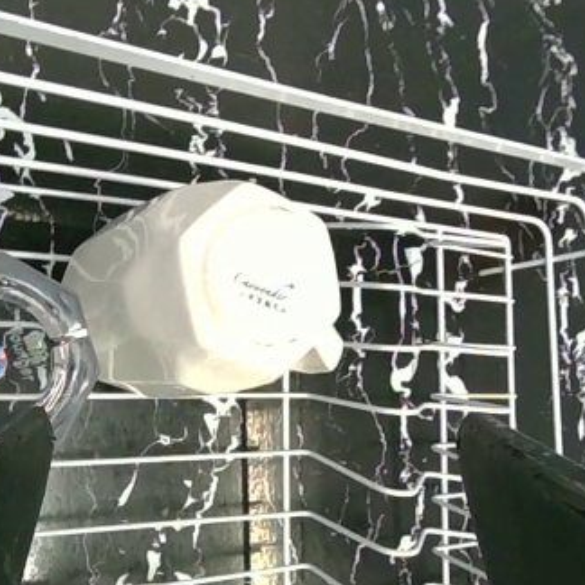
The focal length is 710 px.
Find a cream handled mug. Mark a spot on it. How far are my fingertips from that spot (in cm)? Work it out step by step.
Where the fingertips would meet: at (257, 428), depth ~ 14.9 cm
Cream handled mug: at (210, 289), depth ~ 22.0 cm
Ahead = object depth - fingertip depth = 22.0 - 14.9 = 7.1 cm
Right of the fingertips ~ -1.5 cm
Down from the fingertips ~ -3.4 cm
Straight-line distance = sqrt(ahead**2 + right**2 + down**2) = sqrt(7.1**2 + (-1.5)**2 + (-3.4)**2) = 8.0 cm
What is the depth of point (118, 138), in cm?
35.4
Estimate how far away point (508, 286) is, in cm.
45.6
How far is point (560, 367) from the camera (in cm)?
50.9
